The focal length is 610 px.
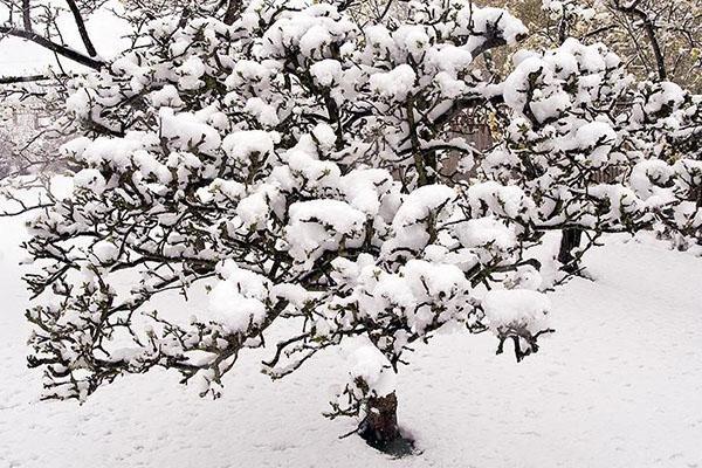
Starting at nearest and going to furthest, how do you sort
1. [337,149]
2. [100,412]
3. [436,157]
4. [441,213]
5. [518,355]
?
[518,355] → [441,213] → [337,149] → [436,157] → [100,412]

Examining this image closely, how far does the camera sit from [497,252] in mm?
3570

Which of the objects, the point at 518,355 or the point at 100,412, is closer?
the point at 518,355

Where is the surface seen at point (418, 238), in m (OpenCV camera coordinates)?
(0.39, 0.02, 3.54)

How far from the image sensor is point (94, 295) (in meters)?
4.26

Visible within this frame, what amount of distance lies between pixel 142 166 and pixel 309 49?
4.81 feet

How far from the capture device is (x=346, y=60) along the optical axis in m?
4.78

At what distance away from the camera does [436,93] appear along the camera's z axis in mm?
4465

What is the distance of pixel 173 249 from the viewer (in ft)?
16.2

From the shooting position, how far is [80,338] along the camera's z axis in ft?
13.6

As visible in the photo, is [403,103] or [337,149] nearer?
[403,103]

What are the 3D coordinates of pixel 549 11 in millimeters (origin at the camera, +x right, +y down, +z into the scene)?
(3660, -4114, 11180)

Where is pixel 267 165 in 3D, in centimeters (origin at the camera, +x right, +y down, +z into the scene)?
(-58, -47, 416)

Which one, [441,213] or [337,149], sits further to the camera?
[337,149]

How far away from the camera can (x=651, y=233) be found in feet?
58.1

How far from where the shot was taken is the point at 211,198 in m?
4.29

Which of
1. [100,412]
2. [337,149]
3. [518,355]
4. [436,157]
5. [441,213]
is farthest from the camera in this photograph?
[100,412]

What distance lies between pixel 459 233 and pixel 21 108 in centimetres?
1245

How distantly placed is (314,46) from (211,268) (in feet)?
6.60

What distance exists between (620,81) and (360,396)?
4.56m

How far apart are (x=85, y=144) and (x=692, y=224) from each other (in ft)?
14.1

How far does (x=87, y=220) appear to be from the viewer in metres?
4.76

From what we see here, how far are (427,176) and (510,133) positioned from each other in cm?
106
